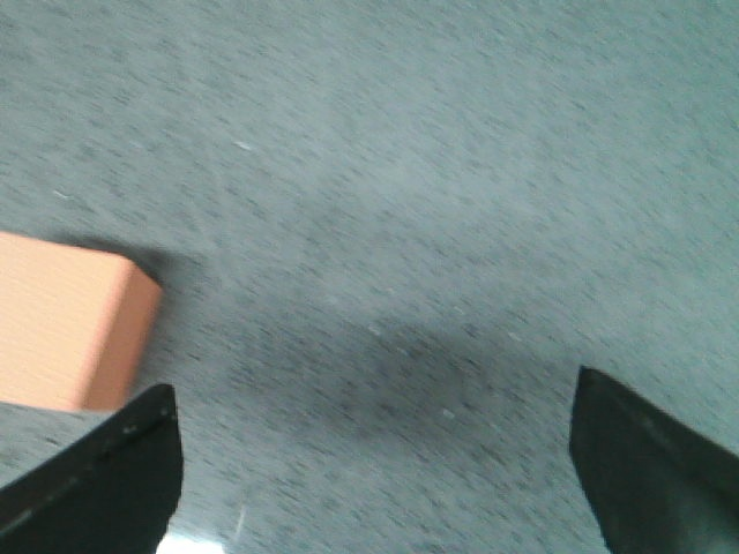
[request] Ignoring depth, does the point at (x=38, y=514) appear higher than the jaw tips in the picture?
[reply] no
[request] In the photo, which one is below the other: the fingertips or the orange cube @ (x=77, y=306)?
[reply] the fingertips
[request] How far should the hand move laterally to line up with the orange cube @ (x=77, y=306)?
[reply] 4.2 inches left
